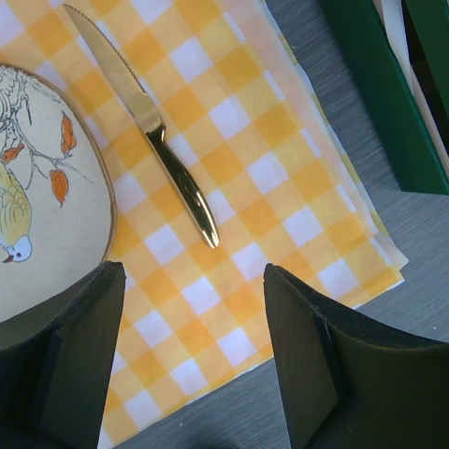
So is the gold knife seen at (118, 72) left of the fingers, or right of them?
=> left
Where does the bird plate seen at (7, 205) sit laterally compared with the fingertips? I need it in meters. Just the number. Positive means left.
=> 0.148
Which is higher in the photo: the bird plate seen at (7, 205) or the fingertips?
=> the bird plate seen at (7, 205)
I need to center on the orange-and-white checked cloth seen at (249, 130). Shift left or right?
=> right
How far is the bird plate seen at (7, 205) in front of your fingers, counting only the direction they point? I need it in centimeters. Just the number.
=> 11.7
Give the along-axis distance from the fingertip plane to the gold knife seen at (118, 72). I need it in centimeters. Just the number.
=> 18.9
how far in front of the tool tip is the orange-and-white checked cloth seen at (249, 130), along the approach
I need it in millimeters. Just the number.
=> 158
